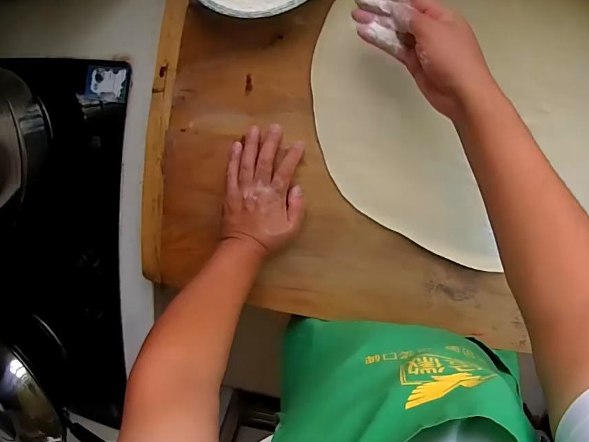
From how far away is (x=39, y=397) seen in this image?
1.971 feet

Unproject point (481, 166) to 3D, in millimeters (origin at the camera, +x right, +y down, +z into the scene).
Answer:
(165, -50, 349)

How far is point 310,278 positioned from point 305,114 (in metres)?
0.226

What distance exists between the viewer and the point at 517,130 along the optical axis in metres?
0.321

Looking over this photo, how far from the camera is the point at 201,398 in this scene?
1.149 feet

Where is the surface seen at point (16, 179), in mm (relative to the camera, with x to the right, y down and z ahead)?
(-405, -64, 513)

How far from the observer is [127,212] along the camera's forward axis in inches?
26.11

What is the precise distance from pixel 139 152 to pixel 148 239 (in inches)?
5.44

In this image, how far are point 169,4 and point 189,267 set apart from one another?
388mm

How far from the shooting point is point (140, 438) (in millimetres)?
297

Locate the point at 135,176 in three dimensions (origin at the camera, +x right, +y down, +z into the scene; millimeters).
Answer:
(-256, -73, 645)

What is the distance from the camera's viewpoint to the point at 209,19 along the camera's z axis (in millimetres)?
499

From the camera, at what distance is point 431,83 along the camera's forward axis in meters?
0.355

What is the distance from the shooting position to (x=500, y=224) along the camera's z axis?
1.130ft

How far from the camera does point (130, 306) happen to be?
0.722m
